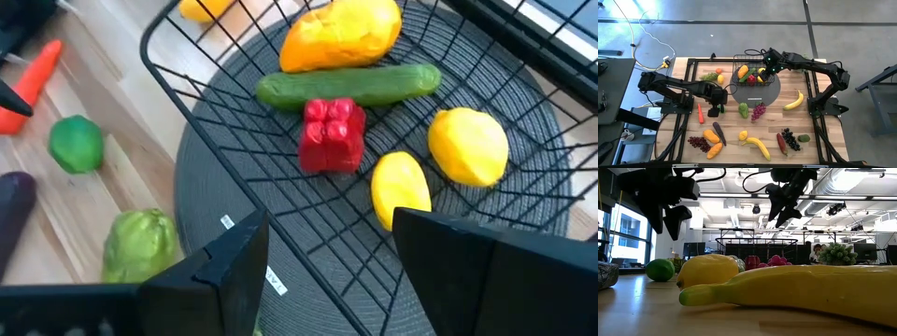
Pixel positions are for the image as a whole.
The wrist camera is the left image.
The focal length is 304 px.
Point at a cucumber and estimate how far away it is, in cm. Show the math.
Location: (350, 84)
Endpoints: (256, 93), (441, 82)
Apparent size = √((441 − 256)² + (93 − 82)²) = 185 px
Actual size ≈ 16.6 cm
Depth = focal length × actual size ÷ apparent size = 304 × 16.6 ÷ 185 = 27.3 cm
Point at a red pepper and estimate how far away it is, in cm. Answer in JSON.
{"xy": [333, 135], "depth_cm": 23.3}
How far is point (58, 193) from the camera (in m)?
0.377
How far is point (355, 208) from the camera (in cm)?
28.7
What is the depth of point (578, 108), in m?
0.257
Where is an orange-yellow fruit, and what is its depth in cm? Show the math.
Location: (341, 34)
Endpoints: (285, 39), (401, 27)
Apparent size = √((401 − 285)² + (39 − 27)²) = 117 px
Actual size ≈ 10.5 cm
Depth = focal length × actual size ÷ apparent size = 304 × 10.5 ÷ 117 = 27.3 cm
